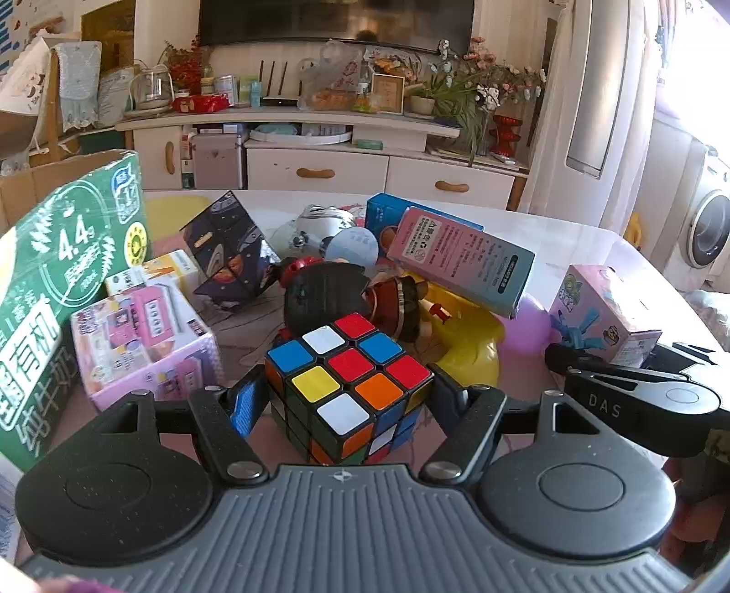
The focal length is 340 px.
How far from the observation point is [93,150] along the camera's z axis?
1.196 metres

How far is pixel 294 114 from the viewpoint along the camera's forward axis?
1104mm

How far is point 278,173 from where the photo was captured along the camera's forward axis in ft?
3.941

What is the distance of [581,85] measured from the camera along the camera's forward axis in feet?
2.745

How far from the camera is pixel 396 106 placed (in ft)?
3.861

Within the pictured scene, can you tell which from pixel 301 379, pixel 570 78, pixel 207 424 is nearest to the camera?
pixel 207 424

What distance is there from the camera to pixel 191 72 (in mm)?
1175

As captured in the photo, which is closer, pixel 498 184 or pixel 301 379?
pixel 301 379

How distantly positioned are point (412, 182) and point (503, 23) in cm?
90.8

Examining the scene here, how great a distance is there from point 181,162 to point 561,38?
158.9 cm

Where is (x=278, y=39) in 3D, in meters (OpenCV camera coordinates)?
(-0.289, -1.055, 1.128)

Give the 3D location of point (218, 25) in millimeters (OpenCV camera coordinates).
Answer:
(-564, -1156, 1069)

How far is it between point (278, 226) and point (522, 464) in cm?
28.3

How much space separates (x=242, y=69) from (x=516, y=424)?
5.327 ft

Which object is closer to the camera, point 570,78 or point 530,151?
point 570,78

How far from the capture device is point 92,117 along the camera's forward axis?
113.6 cm

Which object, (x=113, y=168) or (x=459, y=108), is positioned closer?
(x=113, y=168)

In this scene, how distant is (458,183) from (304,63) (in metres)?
0.730

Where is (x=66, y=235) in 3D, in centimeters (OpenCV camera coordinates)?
(-17.3, -3.3, 15.4)

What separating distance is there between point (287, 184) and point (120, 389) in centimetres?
118.6

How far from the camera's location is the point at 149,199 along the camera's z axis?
1.165 ft

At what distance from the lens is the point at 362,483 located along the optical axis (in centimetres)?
5.7

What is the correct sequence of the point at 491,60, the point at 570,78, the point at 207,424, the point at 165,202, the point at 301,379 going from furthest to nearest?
1. the point at 491,60
2. the point at 570,78
3. the point at 165,202
4. the point at 301,379
5. the point at 207,424
